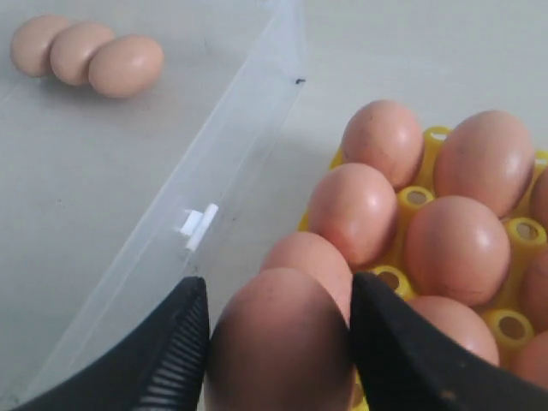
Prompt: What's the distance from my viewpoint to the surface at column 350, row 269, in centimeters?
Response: 19.1 centimeters.

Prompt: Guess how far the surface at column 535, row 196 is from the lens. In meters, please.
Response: 0.194 meters.

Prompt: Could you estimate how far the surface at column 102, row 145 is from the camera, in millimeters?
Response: 316 millimeters.

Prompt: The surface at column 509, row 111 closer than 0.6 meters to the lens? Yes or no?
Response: Yes.

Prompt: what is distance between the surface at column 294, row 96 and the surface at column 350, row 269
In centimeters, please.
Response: 17.6 centimeters.

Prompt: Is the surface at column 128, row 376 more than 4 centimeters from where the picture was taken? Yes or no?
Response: Yes.

